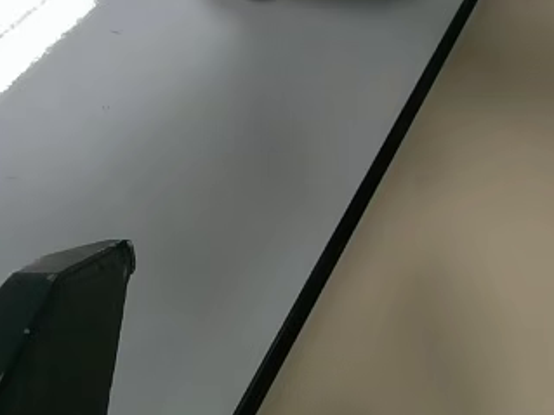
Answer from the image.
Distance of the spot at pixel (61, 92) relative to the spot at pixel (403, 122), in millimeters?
My estimate is 99 mm.

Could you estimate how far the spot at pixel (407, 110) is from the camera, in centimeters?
Roughly 20.4 cm.

